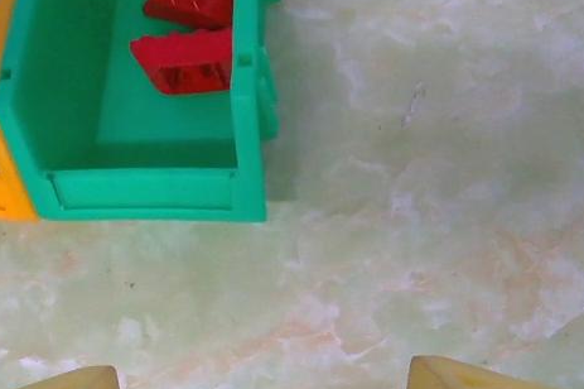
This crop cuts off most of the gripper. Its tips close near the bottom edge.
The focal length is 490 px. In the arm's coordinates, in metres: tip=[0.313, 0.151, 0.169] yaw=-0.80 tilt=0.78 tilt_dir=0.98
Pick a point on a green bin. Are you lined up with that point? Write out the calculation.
Green bin: at (149, 191)
Where the gripper would land if it went straight down: (328, 367)
Offset right in the image ≈ -0.078 m
Offset up in the image ≈ 0.082 m
Image right, in the arm's axes = (cos(yaw), sin(yaw)) = (cos(-0.80), sin(-0.80)) = (0.697, -0.717)
Image up, in the arm's axes = (-sin(yaw), cos(yaw)) = (0.717, 0.697)
Move = offset right * image right + offset up * image up = -0.078 * (0.697, -0.717) + 0.082 * (0.717, 0.697) = (0.004, 0.113) m
Target = tip + move = (0.313, 0.151) + (0.004, 0.113) = (0.317, 0.264) m
Distance to move = sqrt(0.004^2 + 0.113^2) = 0.113 m
Lined up (within 0.02 m)? 0.113 >= 0.02, so no
